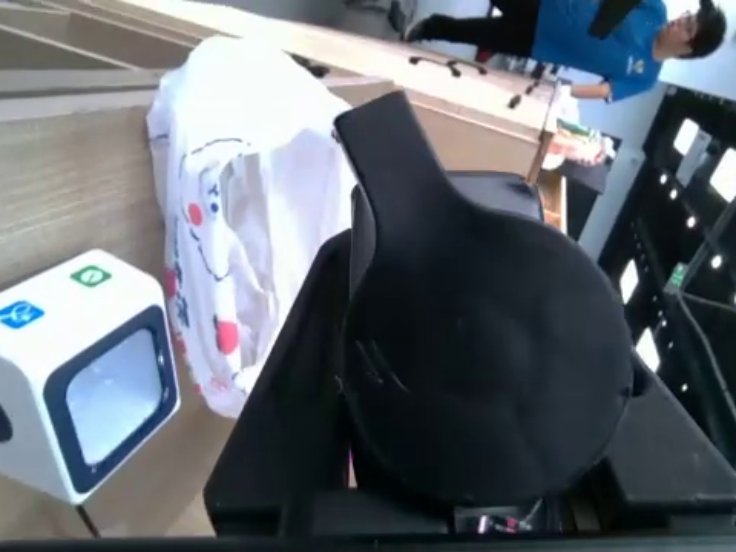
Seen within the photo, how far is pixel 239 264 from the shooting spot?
0.487 meters

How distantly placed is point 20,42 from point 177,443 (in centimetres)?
50.3

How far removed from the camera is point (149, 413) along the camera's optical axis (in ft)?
1.084

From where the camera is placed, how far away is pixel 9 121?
245 mm

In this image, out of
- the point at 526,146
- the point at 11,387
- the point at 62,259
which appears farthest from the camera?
the point at 526,146

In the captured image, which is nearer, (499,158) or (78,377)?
(78,377)

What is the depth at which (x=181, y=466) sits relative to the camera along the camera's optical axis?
22.69 inches

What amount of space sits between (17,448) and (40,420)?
0.040 m

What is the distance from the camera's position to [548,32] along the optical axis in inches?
96.91

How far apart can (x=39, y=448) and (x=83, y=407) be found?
0.028m

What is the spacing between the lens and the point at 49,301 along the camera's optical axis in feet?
0.893

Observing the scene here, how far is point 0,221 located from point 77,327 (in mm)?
65

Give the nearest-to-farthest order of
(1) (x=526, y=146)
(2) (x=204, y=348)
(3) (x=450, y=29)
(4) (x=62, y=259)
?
(4) (x=62, y=259), (2) (x=204, y=348), (1) (x=526, y=146), (3) (x=450, y=29)

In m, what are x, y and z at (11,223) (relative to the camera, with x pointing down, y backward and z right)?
(-0.028, -0.265, -0.185)

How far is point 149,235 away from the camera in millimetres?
367

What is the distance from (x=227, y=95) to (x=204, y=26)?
64.8 centimetres

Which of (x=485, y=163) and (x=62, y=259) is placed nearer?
(x=62, y=259)

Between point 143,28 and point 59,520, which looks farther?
point 143,28

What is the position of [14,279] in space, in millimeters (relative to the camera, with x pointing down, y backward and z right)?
(2, -279, -193)

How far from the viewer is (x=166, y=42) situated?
0.832 meters

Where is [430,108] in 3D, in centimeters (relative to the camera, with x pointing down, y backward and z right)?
(-26.6, -78.1, 9.9)

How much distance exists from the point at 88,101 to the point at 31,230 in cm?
8.1

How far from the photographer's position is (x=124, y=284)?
0.988 ft
